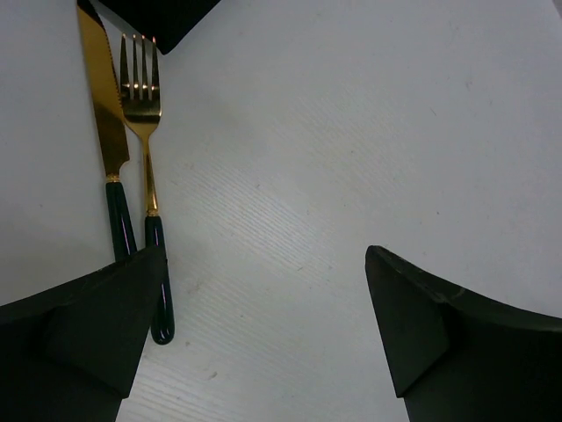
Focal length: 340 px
Can you tell how far the gold knife at pixel (104,105) is from the camera?
=> 208 millimeters
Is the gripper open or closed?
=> The gripper is open, with a wide gap between its two fingers.
Compute the norm of the vector from the gold knife at pixel (104,105) to the gold fork at pixel (142,114).
=> 22 millimeters
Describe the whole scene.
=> A gold knife and a gold fork, both with dark handles, lie side by side on the left of a plain, pale surface. Two black gripper fingers reach in from the bottom corners, and part of a black object shows at the top left. The rest of the surface is mostly bare, apart from a few small specks.
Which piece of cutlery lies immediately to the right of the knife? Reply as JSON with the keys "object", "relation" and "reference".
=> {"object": "fork", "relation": "right of", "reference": "knife"}
Measure pixel (355,39) to pixel (137,40), straight line.
=> 181 millimeters
